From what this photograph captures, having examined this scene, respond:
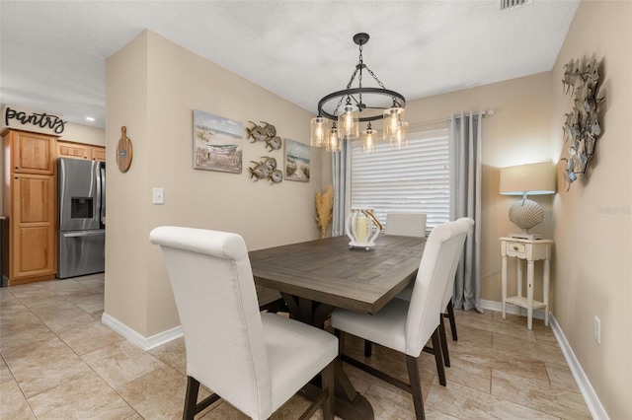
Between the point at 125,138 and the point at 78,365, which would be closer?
the point at 78,365

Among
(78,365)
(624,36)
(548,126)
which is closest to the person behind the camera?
(624,36)

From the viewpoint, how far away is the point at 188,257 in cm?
97

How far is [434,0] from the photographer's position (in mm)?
1834

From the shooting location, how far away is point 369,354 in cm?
204

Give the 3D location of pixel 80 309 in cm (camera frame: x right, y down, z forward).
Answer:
(-242, 102, 293)

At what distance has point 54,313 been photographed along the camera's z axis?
111 inches

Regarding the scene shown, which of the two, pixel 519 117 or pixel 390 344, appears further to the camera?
pixel 519 117

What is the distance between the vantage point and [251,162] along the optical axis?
9.99 ft

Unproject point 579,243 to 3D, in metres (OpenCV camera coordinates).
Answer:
(1.72, 0.22, 1.86)

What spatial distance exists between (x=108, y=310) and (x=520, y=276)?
3863 millimetres

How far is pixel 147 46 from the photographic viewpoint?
2148 millimetres

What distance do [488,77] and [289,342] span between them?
3.18 m

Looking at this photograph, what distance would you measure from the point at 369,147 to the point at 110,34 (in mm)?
2209

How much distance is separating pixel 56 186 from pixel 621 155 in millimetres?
5836

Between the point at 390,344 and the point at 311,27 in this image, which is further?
the point at 311,27

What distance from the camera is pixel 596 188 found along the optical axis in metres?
1.56

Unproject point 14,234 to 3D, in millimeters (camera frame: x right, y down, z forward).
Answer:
(-4002, 321, 3779)

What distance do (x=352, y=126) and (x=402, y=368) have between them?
1.68 meters

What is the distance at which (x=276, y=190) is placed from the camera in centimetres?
341

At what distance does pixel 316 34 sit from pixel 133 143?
167cm

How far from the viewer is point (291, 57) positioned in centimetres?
256

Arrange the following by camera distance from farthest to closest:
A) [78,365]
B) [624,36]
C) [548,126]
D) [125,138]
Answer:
[548,126], [125,138], [78,365], [624,36]
